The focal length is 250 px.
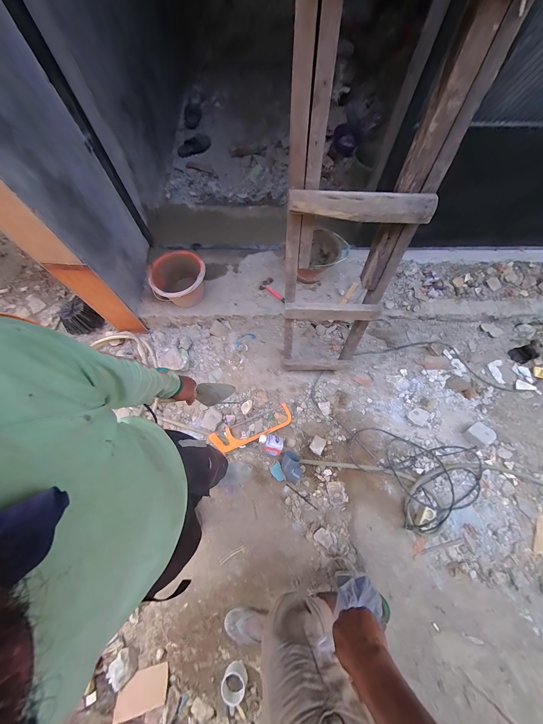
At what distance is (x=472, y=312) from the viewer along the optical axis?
1503 mm

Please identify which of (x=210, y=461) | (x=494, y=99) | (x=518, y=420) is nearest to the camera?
(x=210, y=461)

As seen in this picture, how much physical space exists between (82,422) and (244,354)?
1240 mm

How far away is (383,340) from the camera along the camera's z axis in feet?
5.003

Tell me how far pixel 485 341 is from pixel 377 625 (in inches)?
66.55

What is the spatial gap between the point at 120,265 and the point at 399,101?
143.8cm

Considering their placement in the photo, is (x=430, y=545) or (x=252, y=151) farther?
(x=252, y=151)

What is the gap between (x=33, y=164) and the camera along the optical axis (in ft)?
2.526

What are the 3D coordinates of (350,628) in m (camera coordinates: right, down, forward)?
(0.142, 0.478, 0.452)

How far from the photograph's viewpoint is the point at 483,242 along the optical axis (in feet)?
5.380

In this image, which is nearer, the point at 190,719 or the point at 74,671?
the point at 74,671

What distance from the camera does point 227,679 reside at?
101.3 cm

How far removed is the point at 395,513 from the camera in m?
1.248

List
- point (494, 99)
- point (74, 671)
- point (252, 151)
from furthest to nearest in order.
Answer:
point (252, 151), point (494, 99), point (74, 671)

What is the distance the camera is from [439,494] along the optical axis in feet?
4.185

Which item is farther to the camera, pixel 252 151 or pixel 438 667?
pixel 252 151

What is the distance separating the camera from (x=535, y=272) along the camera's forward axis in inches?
61.59

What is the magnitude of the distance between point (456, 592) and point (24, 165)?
91.33 inches

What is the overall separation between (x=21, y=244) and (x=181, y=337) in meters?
0.729

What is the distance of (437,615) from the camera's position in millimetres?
1113

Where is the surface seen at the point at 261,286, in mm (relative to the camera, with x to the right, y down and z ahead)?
(-59, -445, 1493)

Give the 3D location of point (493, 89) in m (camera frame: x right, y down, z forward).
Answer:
(0.816, -1.001, 0.926)

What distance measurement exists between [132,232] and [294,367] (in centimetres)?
101.4
